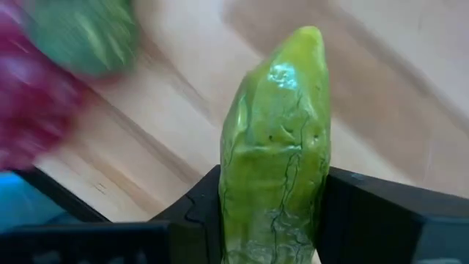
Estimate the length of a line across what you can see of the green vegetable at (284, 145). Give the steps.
Actual size ~ 3.5 cm
Opposite edges: (221, 145), (330, 145)
Size in the image = 330 - 221 = 109 px
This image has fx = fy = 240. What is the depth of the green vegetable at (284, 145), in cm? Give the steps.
Distance from the camera = focal length * actual size / size in the image = 240 * 3.5 / 109 = 7.7 cm
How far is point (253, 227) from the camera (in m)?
0.078
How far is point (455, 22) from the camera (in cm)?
11.5
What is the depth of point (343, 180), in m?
0.071
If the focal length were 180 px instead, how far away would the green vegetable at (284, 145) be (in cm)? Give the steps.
Distance from the camera = focal length * actual size / size in the image = 180 * 3.5 / 109 = 5.8 cm
